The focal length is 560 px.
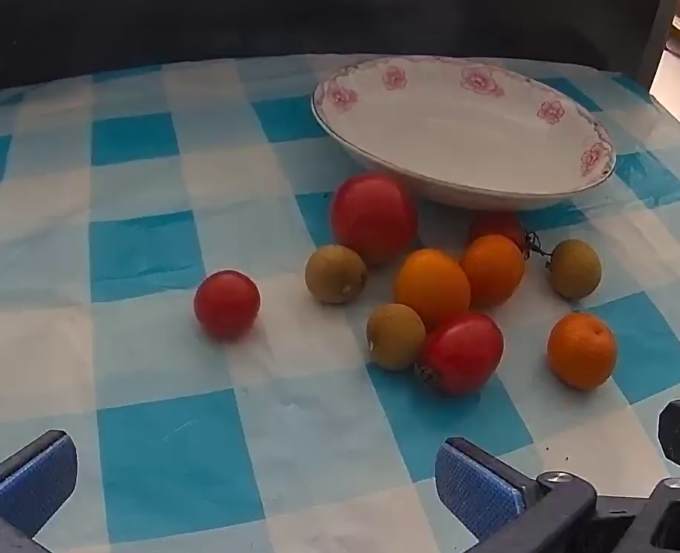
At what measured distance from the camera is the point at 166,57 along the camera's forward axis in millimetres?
397

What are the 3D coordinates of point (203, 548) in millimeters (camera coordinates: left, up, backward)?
(44, -91, -168)

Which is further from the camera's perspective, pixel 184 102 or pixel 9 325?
pixel 184 102

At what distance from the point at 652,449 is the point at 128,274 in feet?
0.828

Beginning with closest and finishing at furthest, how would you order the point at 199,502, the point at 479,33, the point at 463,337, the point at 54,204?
the point at 199,502 → the point at 463,337 → the point at 54,204 → the point at 479,33

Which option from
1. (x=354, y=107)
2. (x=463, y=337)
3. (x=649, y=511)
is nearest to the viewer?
(x=649, y=511)

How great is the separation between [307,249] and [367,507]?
0.434 feet

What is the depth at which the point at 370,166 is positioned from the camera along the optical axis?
10.64 inches

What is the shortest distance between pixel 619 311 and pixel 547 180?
0.095 metres

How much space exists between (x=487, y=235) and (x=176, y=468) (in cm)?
16.7

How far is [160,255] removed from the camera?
261mm

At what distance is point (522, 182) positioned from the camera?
317 mm

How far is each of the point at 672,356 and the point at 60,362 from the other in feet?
0.944

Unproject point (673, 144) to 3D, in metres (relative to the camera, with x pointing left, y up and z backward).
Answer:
(-0.269, 0.107, -0.381)

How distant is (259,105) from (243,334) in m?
0.196

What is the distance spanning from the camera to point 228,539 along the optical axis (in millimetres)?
172

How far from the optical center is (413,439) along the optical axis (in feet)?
0.684

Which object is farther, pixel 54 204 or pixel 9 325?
pixel 54 204

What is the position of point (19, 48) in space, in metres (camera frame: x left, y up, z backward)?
(0.240, 0.183, -0.356)

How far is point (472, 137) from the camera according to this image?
1.135 feet

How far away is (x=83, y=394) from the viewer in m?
0.202

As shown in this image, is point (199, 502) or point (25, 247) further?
point (25, 247)

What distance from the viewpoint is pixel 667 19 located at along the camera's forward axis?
1.424 feet
